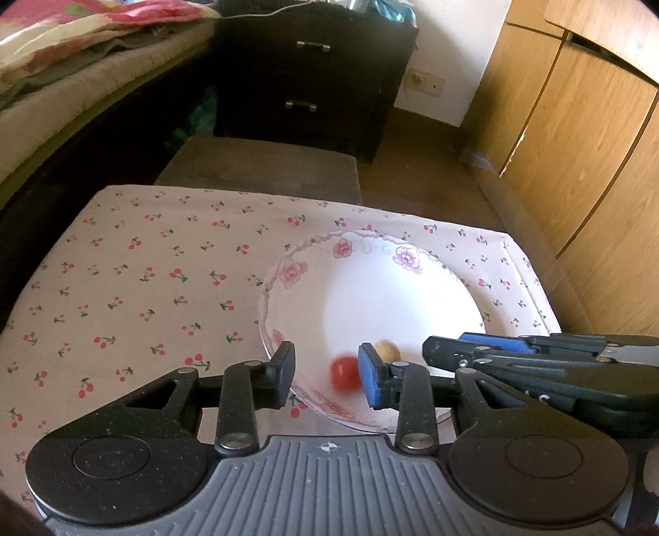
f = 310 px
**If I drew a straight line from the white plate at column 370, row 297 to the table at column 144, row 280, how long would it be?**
206 mm

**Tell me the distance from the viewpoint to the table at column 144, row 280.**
241 mm

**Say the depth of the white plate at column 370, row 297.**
276 mm

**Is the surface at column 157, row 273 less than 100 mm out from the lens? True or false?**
false

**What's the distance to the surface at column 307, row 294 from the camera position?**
256 mm

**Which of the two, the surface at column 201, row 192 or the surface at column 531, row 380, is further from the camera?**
the surface at column 201, row 192

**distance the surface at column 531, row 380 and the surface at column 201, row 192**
356 mm

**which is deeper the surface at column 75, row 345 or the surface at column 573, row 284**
the surface at column 573, row 284

